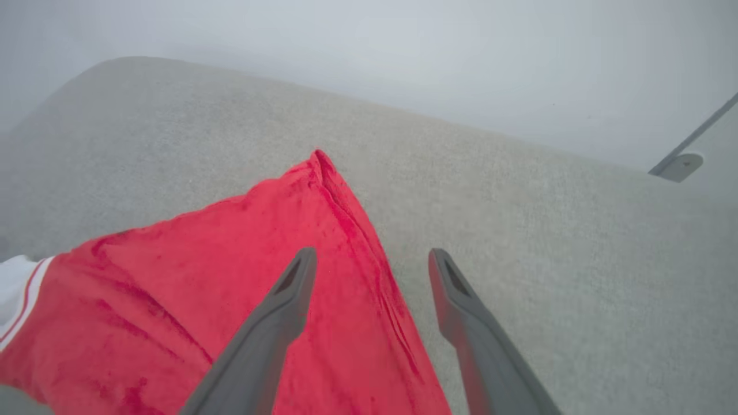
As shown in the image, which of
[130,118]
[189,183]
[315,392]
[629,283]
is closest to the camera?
[315,392]

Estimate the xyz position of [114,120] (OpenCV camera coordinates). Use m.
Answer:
(-0.345, -0.117, 0.376)

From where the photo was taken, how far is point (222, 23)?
496mm

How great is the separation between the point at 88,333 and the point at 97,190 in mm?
164

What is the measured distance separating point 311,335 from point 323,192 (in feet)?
0.42

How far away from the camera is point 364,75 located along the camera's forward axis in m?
0.49

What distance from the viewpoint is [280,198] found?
0.28 m

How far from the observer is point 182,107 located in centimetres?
37.8

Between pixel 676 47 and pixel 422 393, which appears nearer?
pixel 422 393

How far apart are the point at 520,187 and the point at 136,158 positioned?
0.43 m

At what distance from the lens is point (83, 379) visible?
0.20m

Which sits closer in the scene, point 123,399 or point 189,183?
point 123,399

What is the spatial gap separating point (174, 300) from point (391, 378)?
177 millimetres

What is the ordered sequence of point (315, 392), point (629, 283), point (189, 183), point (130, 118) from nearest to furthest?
point (315, 392)
point (629, 283)
point (189, 183)
point (130, 118)

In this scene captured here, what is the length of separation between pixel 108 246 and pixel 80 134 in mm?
233

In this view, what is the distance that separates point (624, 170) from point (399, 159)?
0.832 feet

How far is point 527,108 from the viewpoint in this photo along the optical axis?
1.426ft

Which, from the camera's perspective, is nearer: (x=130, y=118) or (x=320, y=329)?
(x=320, y=329)

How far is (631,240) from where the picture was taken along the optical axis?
0.25m

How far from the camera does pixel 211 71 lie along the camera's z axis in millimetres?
438

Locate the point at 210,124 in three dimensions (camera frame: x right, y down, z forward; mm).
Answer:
(-196, -102, 352)

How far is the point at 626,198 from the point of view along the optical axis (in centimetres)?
28.3

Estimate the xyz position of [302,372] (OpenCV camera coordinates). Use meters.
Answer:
(-0.046, 0.118, 0.200)
